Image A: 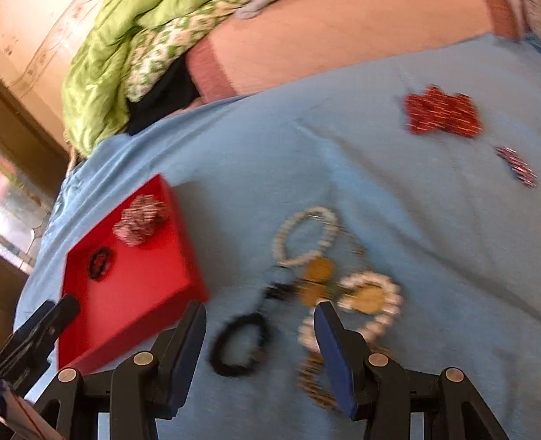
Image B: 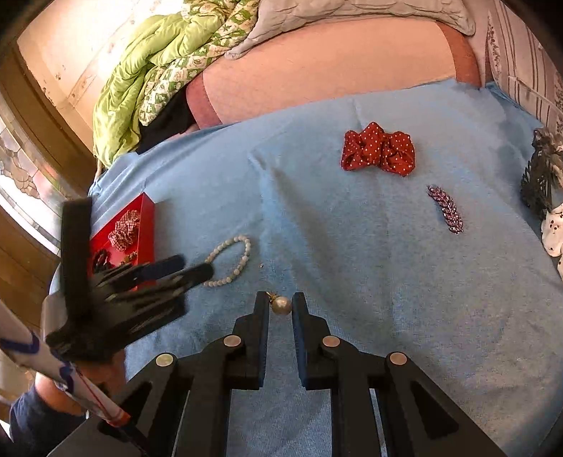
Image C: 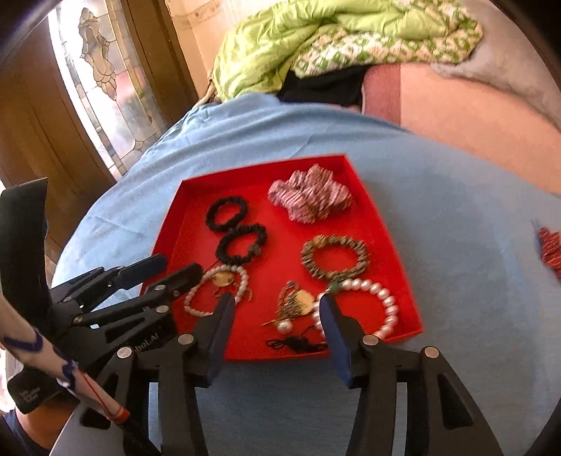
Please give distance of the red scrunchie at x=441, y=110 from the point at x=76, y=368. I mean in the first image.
about 50.5 centimetres
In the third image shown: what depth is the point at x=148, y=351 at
about 6.7 centimetres
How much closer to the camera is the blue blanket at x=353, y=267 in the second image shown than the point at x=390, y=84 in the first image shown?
17.3 centimetres
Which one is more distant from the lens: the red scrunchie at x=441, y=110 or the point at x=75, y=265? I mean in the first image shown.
the point at x=75, y=265
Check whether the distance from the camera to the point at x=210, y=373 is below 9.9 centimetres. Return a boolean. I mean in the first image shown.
false
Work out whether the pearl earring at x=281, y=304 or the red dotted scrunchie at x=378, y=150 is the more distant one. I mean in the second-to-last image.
the red dotted scrunchie
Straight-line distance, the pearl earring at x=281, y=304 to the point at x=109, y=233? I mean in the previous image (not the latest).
about 44.6 centimetres
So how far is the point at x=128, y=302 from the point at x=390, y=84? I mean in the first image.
about 48.5 centimetres
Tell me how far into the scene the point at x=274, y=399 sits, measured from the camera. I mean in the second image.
about 12.9 centimetres
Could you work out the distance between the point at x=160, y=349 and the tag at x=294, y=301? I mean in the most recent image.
about 12.6 centimetres
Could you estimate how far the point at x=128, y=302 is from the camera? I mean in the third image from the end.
about 28.9 centimetres
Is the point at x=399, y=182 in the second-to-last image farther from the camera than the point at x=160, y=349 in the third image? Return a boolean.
true
